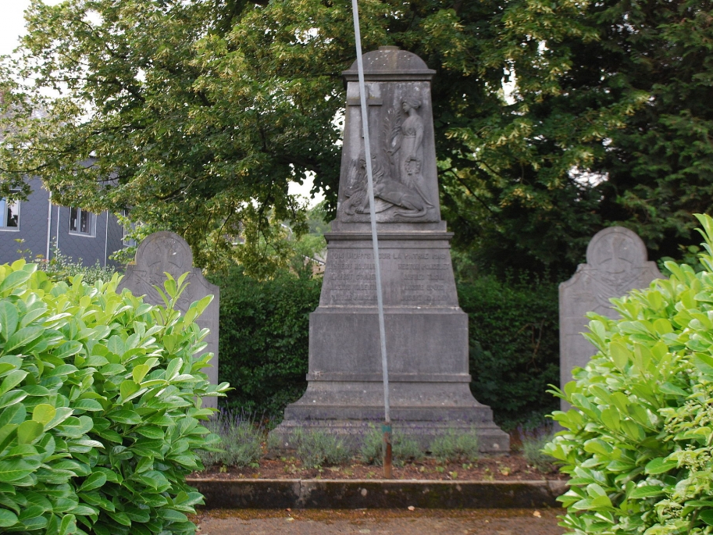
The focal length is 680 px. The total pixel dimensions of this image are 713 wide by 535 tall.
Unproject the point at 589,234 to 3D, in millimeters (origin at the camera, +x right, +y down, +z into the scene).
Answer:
(3673, -518, 10632)

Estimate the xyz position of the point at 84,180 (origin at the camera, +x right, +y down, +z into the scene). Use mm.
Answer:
(-4862, -1551, 12156)

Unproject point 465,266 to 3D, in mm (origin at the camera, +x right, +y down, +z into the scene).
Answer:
(2208, -16, 13726)

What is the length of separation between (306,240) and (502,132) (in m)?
17.1

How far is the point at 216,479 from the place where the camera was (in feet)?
18.7

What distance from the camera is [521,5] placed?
9.72 m

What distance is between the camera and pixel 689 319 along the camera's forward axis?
8.68ft

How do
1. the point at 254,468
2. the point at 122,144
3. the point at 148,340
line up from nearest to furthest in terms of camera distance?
the point at 148,340 → the point at 254,468 → the point at 122,144

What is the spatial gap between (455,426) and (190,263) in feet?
12.8

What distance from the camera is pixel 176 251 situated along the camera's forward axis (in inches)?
340

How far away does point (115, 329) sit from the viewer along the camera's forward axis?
293 centimetres

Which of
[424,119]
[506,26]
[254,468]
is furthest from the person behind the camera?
[506,26]

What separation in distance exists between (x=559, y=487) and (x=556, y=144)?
6.01 metres

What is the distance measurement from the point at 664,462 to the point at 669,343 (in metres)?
0.55

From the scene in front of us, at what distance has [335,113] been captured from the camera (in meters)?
11.2

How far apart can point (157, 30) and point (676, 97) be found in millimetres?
8502

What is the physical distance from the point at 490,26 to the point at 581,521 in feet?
29.5

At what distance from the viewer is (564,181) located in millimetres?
10808

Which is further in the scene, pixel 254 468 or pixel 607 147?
pixel 607 147

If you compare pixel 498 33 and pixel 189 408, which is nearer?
pixel 189 408

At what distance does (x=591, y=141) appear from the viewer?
10203mm

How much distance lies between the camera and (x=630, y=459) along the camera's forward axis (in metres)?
2.52
